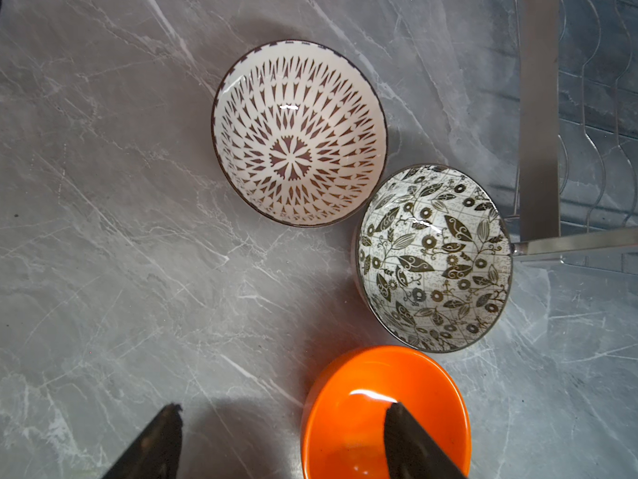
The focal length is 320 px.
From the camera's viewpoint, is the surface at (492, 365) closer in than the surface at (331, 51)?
no
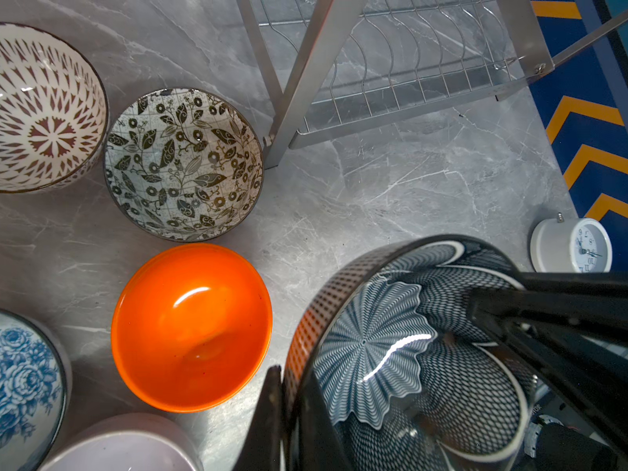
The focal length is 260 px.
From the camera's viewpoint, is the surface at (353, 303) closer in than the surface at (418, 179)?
yes
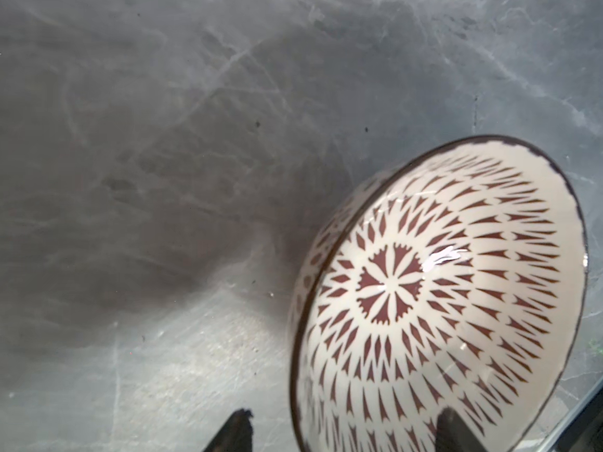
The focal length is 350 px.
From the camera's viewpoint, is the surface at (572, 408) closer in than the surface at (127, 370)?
no
